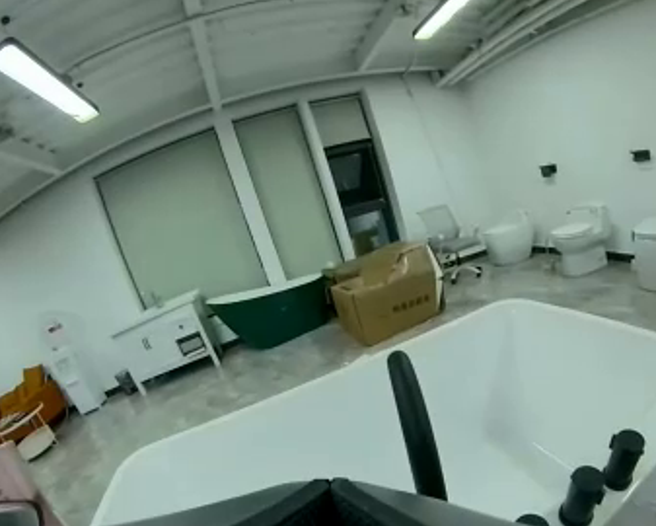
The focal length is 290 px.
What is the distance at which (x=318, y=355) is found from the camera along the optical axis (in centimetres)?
236.3

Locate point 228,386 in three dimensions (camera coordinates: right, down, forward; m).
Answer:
(-0.866, 1.022, 2.291)

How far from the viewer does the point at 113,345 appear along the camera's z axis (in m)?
3.066

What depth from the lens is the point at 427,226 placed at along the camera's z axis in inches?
138.07

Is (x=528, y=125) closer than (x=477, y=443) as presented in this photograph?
No

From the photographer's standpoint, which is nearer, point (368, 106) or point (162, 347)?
point (162, 347)

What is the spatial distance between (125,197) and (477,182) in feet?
15.083

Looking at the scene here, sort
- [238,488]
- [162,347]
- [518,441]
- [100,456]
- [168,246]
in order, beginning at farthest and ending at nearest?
[168,246], [162,347], [100,456], [518,441], [238,488]

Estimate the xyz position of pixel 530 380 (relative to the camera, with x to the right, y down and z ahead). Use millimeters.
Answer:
(700, 369, 826)

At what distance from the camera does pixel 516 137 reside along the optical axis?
131.85 inches

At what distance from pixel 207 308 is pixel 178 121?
2.252 meters

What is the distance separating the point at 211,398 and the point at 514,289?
2929 millimetres

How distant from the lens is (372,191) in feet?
13.221

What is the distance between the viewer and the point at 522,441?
2.578 ft

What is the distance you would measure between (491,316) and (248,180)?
316.6 cm

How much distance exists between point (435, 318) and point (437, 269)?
415mm

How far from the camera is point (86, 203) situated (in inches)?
119.66

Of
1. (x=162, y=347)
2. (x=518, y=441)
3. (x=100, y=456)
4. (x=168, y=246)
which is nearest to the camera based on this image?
(x=518, y=441)

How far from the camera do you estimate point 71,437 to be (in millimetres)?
2153

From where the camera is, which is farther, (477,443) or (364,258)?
(364,258)

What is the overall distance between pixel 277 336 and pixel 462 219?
9.811 feet

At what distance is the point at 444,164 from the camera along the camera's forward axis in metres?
3.968

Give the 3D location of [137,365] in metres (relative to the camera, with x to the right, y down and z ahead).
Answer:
(-2.057, 0.986, 2.703)
